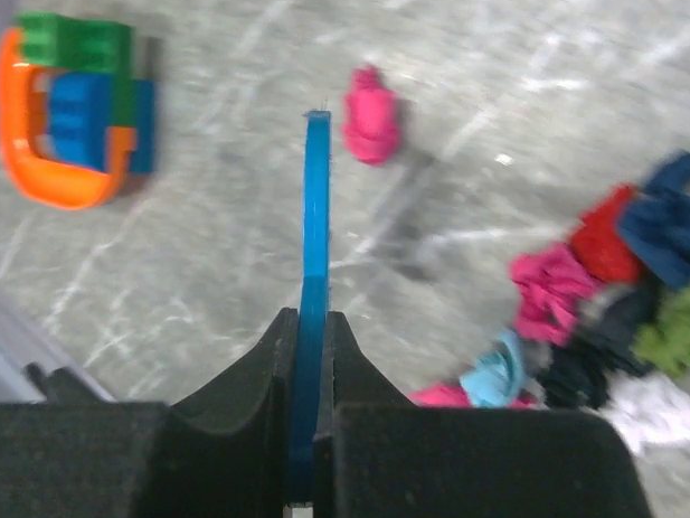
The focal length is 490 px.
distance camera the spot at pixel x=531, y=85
Depth: 237 millimeters.
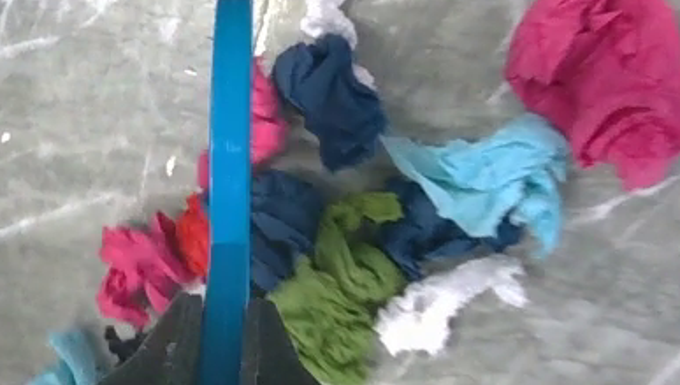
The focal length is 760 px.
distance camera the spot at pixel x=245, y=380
Depth: 97 millimeters.
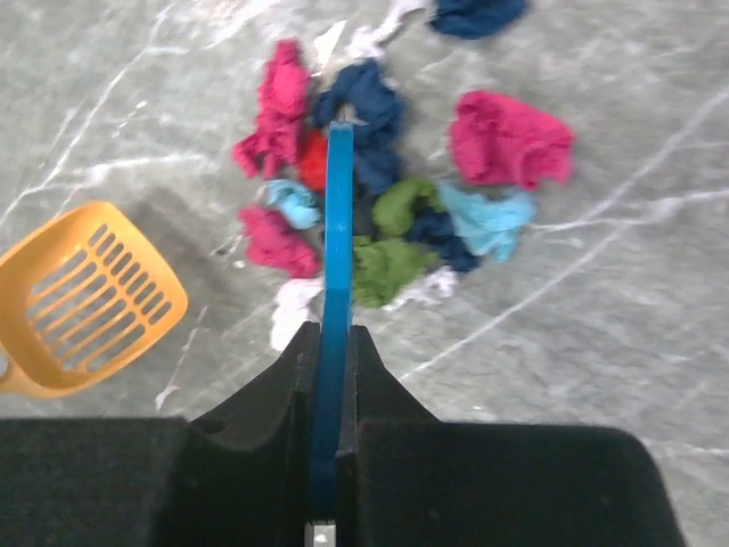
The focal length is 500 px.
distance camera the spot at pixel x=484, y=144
Depth: 288 millimeters.
